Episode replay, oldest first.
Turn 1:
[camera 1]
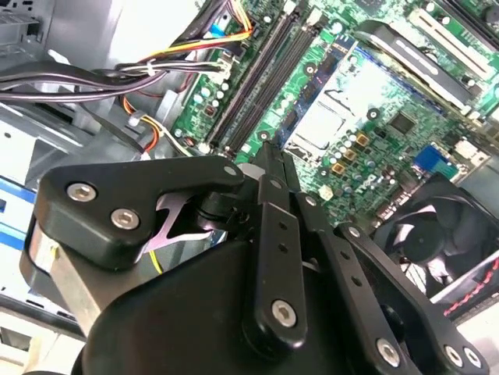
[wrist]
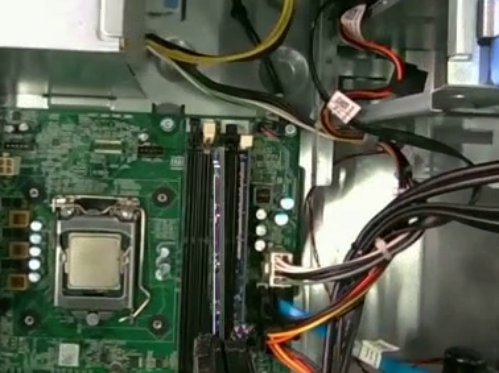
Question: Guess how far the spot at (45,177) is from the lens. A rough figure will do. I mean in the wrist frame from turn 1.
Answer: About 12 inches

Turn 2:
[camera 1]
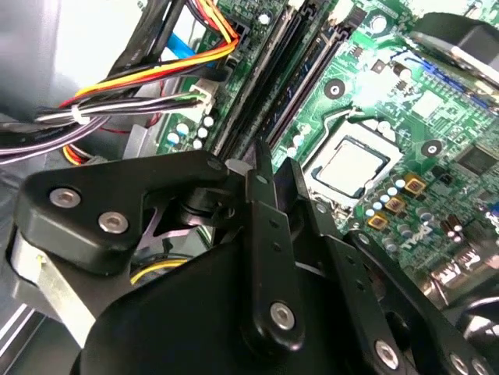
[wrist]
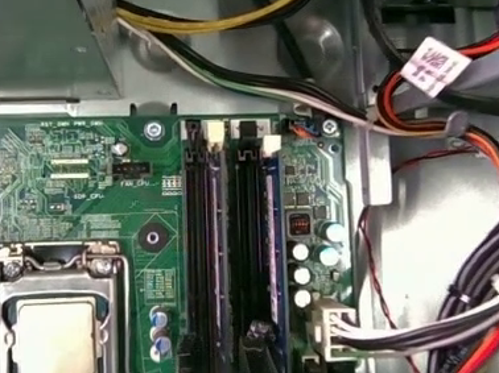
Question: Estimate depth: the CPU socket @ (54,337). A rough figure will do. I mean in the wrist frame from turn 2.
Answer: About 8 inches

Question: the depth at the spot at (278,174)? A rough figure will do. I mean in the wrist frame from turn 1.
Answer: About 12 inches

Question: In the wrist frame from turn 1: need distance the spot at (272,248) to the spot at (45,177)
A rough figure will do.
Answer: About 5 inches

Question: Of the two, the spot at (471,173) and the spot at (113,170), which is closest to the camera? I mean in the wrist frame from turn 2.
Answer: The spot at (113,170)

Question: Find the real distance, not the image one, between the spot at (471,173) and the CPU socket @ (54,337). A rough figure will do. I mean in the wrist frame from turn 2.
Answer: About 8 inches

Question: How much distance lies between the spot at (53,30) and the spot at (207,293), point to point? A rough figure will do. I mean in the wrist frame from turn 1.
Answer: About 8 inches

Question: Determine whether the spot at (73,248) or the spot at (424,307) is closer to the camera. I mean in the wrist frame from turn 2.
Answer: The spot at (73,248)

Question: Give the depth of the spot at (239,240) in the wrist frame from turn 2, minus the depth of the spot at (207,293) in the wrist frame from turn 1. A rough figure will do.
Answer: -4 inches

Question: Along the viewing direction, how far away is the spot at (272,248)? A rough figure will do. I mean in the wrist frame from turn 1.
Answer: About 12 inches

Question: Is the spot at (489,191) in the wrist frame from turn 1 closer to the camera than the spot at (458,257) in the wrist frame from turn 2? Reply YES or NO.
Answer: NO

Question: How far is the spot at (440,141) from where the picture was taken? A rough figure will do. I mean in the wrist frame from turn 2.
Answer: About 10 inches

